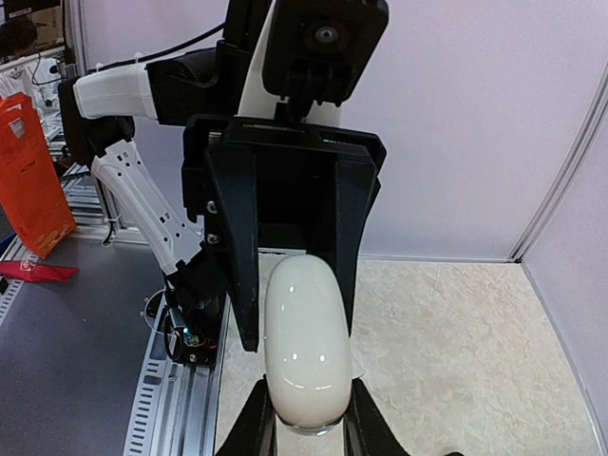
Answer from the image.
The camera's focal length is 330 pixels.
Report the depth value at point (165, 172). 593mm
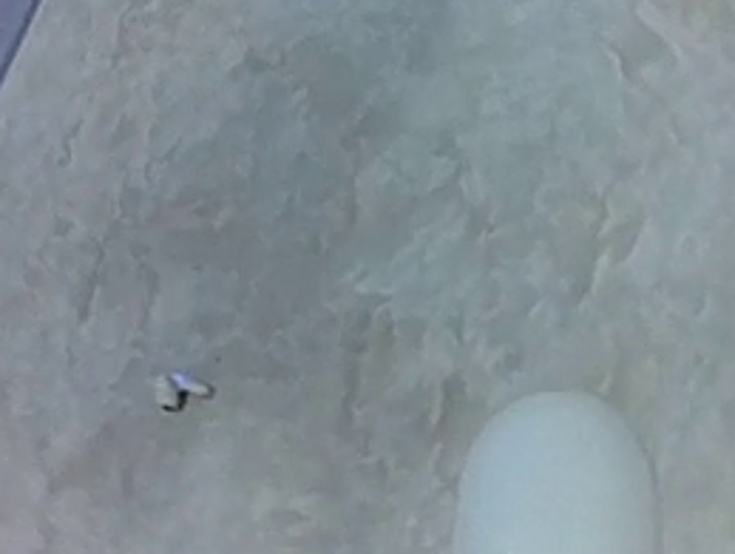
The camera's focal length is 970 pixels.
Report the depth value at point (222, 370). 483mm
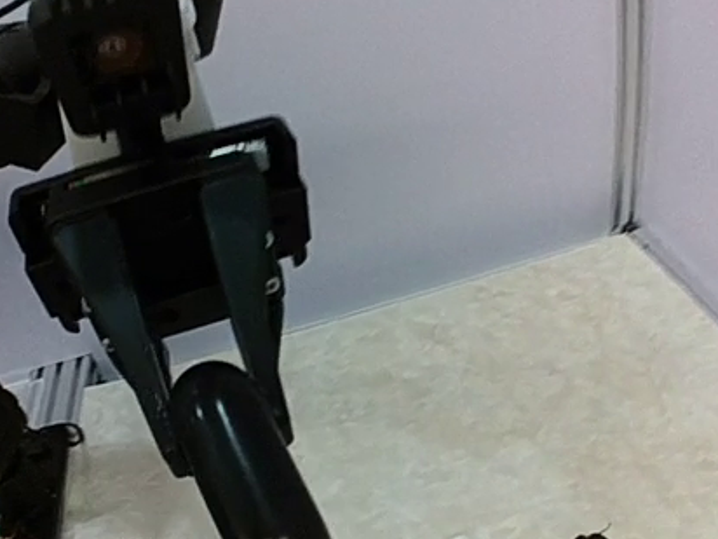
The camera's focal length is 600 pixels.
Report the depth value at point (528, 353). 587mm
